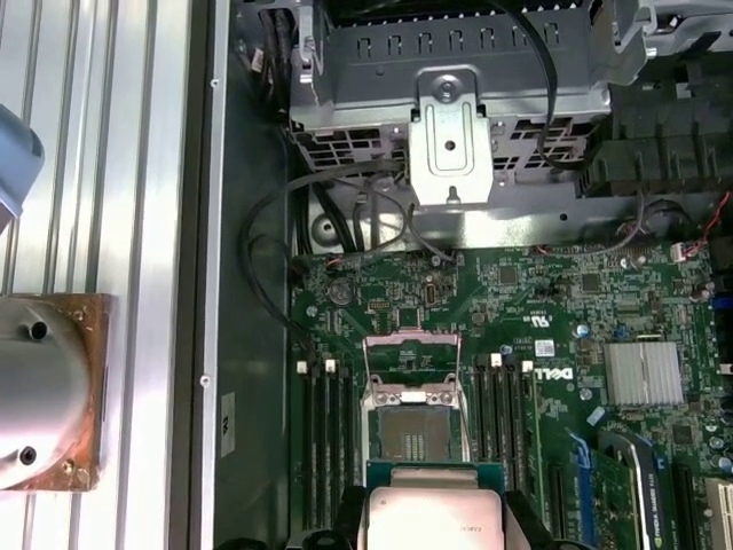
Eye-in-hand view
held cpu position in the image - (434,511)
depth of the metal drive cage @ (447,81) - 276 mm
distance the point at (338,362) to the point at (73,402) - 210 mm
